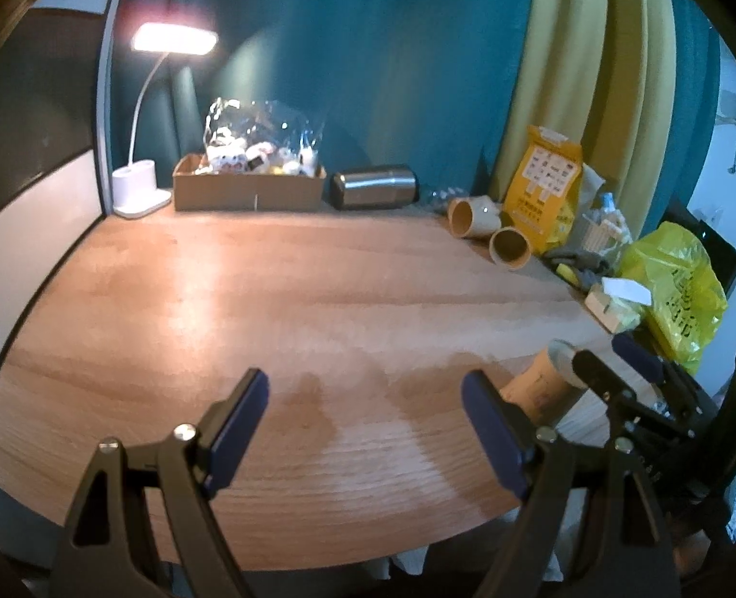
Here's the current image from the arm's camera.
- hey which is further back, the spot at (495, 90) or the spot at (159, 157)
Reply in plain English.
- Of the pair the spot at (495, 90) and the spot at (159, 157), the one farther out is the spot at (495, 90).
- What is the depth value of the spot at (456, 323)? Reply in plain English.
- From the viewpoint of this photo, the spot at (456, 323) is 33 centimeters away.
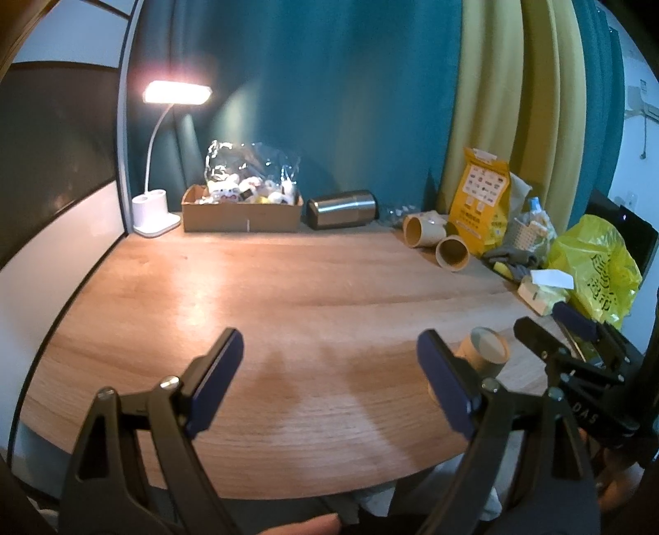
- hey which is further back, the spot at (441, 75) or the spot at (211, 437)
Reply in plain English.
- Of the pair the spot at (441, 75) and the spot at (211, 437), the one farther out is the spot at (441, 75).
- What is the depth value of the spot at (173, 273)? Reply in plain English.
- From the viewpoint of this photo, the spot at (173, 273) is 35 centimeters away.
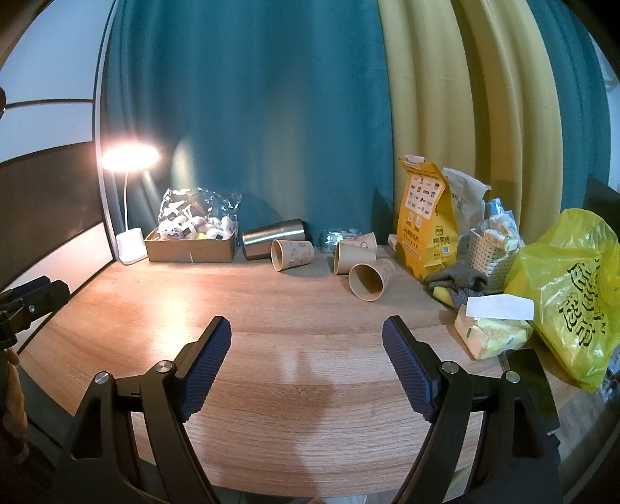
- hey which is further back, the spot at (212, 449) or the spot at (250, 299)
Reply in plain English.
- Of the pair the spot at (212, 449) and the spot at (250, 299), the one farther out is the spot at (250, 299).
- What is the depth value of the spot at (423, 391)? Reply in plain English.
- From the viewpoint of this photo, the spot at (423, 391) is 7 centimeters away.
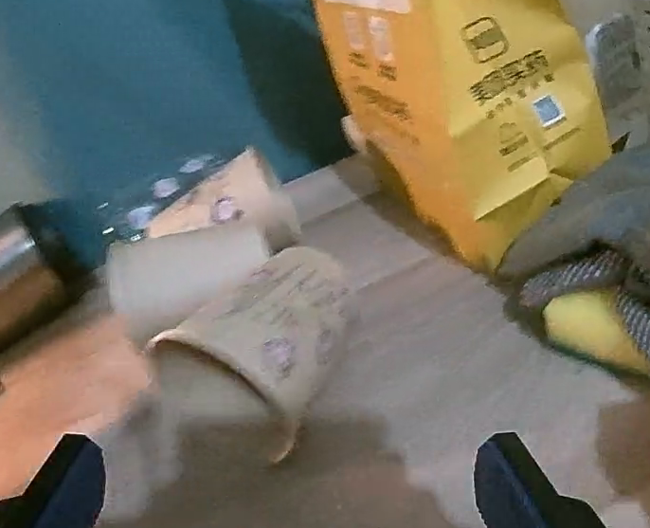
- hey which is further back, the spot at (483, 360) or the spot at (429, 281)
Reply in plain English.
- Of the pair the spot at (483, 360) and the spot at (429, 281), the one farther out is the spot at (429, 281).
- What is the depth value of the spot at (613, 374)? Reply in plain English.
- From the viewpoint of this photo, the spot at (613, 374) is 22 centimeters away.
